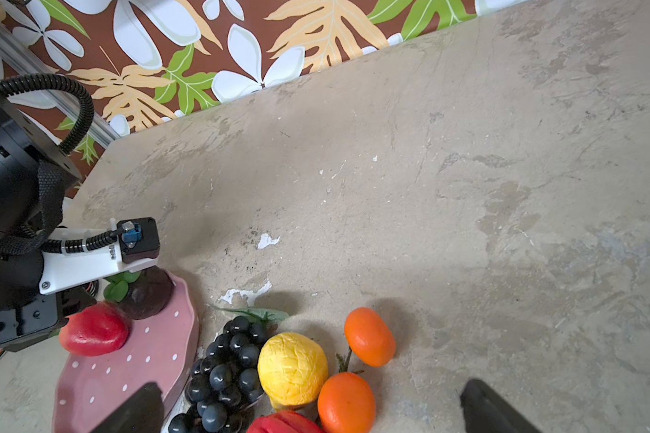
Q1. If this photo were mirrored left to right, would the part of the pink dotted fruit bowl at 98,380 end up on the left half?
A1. No.

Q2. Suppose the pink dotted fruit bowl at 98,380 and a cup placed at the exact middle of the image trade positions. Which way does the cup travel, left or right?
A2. Left.

